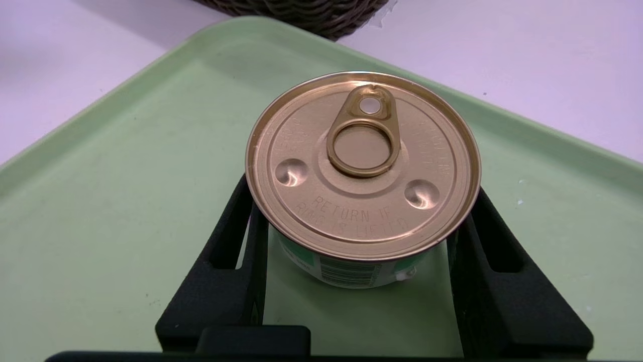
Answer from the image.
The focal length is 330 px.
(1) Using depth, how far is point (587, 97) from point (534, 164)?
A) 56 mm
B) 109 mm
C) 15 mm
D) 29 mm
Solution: A
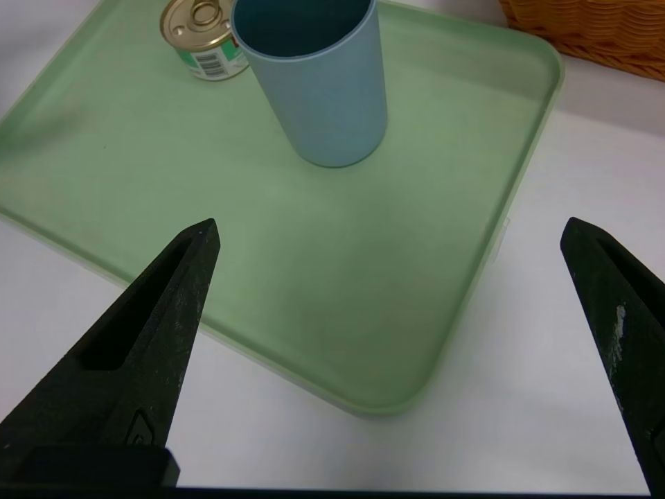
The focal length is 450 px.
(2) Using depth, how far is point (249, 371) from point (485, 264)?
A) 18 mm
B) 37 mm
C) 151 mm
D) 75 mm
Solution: C
